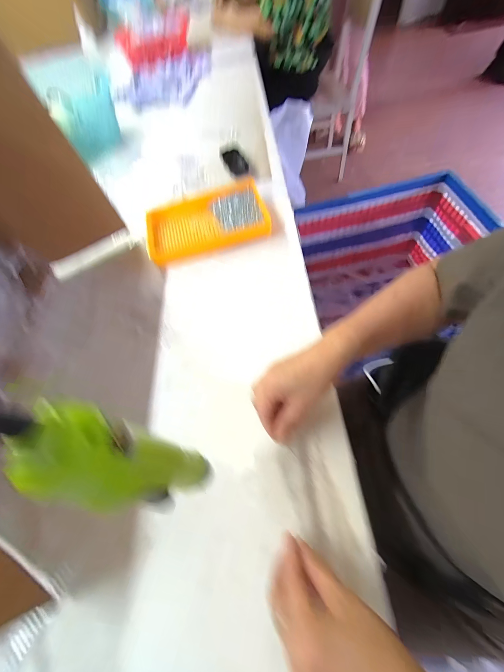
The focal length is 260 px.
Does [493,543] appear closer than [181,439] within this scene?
Yes

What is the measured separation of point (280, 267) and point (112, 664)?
56.2 cm

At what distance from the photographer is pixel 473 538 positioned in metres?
0.22

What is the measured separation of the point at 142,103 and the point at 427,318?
110.9cm

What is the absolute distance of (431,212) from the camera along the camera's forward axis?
1.13 m

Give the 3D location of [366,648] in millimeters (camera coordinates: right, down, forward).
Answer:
(82, 225, 187)

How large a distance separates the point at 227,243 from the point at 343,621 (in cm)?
52.2

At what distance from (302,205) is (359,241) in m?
0.33

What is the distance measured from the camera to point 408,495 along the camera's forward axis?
322mm

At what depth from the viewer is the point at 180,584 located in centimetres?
29.4

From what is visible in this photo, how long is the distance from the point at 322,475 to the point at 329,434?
4.9 centimetres

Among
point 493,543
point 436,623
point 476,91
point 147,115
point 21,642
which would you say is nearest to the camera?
point 493,543

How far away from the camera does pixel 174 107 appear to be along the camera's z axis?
34.23 inches

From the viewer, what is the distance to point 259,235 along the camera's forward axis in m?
0.52

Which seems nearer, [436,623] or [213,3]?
[436,623]

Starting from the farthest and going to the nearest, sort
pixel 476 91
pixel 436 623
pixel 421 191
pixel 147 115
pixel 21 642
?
1. pixel 476 91
2. pixel 421 191
3. pixel 147 115
4. pixel 436 623
5. pixel 21 642

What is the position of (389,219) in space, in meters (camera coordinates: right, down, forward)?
(0.593, -0.502, 1.129)

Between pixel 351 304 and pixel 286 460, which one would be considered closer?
pixel 286 460

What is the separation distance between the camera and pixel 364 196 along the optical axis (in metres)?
1.02

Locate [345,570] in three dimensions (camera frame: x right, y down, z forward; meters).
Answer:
(0.100, 0.251, 0.279)

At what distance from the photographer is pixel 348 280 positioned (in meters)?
1.31

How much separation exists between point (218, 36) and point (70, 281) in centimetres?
130.8

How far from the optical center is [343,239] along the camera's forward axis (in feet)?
3.90
